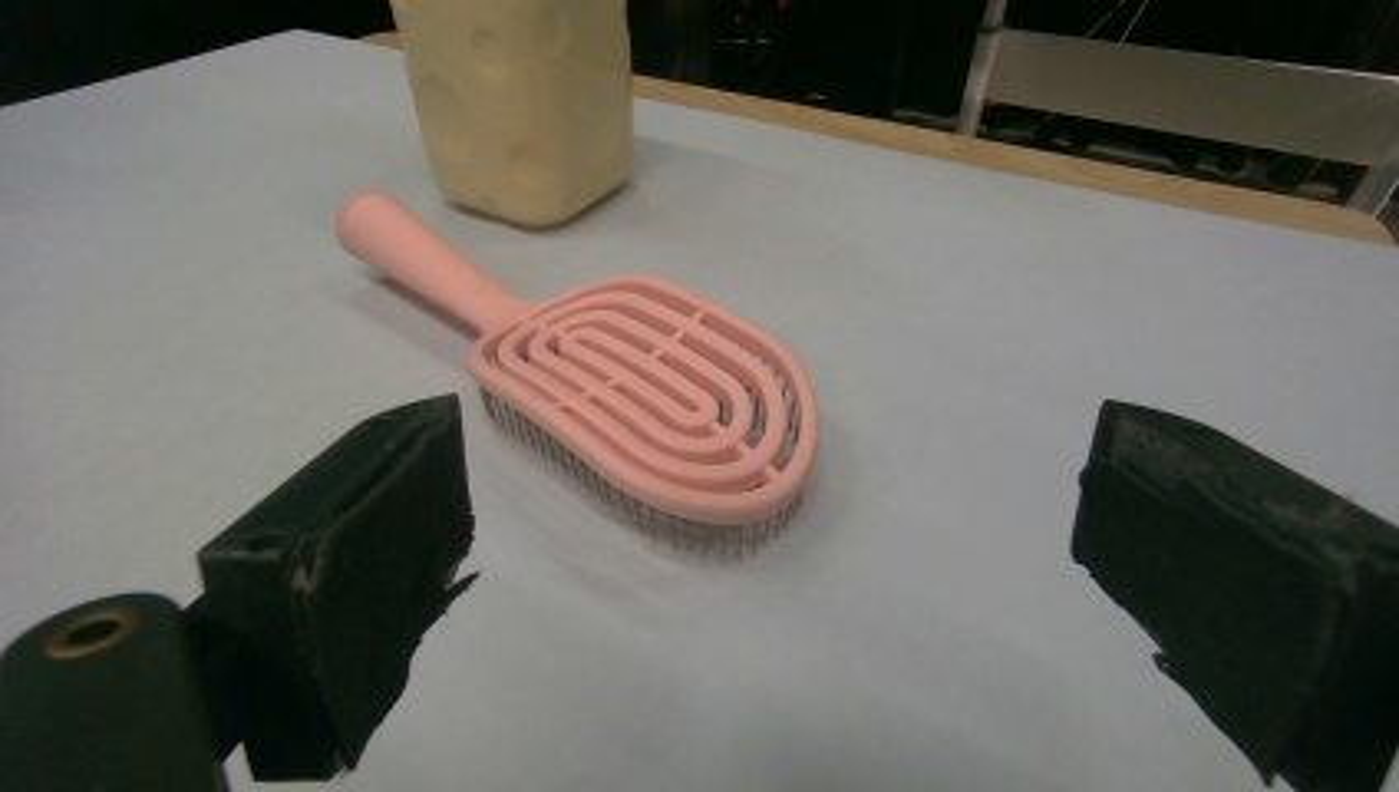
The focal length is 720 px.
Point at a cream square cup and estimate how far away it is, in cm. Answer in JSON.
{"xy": [516, 103], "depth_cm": 30.0}
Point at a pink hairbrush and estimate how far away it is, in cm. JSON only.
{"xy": [638, 404], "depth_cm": 21.1}
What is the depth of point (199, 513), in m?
0.21
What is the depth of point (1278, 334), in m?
0.28
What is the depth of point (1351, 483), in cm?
22.0
